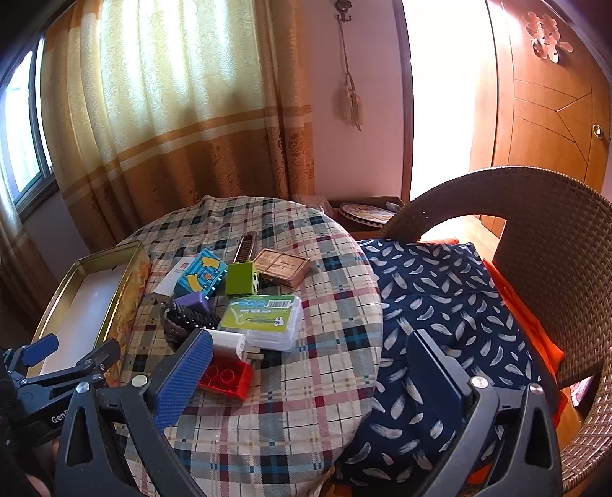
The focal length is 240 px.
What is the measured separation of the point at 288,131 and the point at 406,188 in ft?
2.23

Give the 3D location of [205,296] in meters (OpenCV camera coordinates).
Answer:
(-0.120, 0.039, 0.252)

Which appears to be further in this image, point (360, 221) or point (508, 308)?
point (360, 221)

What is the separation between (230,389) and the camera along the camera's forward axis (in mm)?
165

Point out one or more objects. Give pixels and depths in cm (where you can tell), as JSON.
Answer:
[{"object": "wooden door", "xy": [547, 115]}, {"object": "navy feather-print cushion", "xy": [440, 305], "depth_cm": 29.7}, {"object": "wicker chair", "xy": [534, 236]}]

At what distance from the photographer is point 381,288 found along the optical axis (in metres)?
0.34

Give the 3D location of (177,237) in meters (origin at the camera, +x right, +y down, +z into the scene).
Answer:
(-0.256, -0.050, 0.406)

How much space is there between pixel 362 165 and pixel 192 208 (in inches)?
27.81

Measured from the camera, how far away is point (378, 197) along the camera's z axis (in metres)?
0.95

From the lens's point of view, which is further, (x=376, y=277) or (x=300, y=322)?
(x=376, y=277)

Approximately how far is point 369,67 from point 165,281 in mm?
957

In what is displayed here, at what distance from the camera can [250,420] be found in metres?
0.15

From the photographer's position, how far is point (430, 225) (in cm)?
44.6

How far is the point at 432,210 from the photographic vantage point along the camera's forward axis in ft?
1.41

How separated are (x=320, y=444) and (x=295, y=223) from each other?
1.011ft

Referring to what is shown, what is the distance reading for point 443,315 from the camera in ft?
0.93

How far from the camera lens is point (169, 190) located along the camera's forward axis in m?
0.66

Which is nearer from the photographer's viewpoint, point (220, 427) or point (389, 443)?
point (220, 427)
